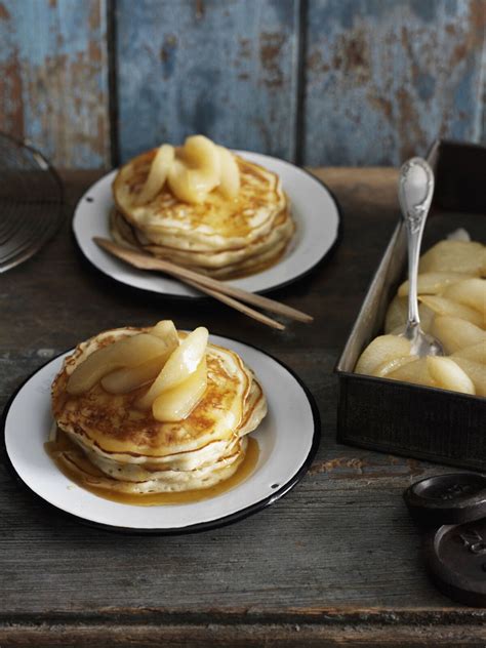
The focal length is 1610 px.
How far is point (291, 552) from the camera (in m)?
0.97
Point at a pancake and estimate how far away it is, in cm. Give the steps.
Position in the image: (151, 438)
Edges: (65, 432), (259, 421)
Apparent size = √((259 − 65)² + (432 − 421)²) = 194 px
Physical size ≈ 12.1 cm
Depth = focal length × physical size / apparent size = 1610 × 12.1 / 194 = 100.4 cm
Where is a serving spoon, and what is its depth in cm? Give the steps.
Position in the image: (414, 228)
Edges: (414, 158), (418, 355)
Apparent size = √((418 − 414)² + (355 − 158)²) = 197 px
Physical size ≈ 14.0 cm
Depth = focal length × physical size / apparent size = 1610 × 14.0 / 197 = 114.4 cm
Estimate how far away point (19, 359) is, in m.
1.14
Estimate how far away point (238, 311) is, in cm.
119.1
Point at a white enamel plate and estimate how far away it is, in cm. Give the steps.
Position in the image: (226, 508)
Edges: (13, 464), (318, 443)
Apparent size = √((318 − 13)² + (464 − 443)²) = 306 px
Physical size ≈ 19.1 cm
Depth = focal length × physical size / apparent size = 1610 × 19.1 / 306 = 100.5 cm
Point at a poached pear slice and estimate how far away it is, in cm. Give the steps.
Position in the image: (114, 360)
Edges: (67, 385), (161, 339)
Apparent size = √((161 − 67)² + (385 − 339)²) = 105 px
Physical size ≈ 6.6 cm
Depth = focal length × physical size / apparent size = 1610 × 6.6 / 105 = 101.2 cm
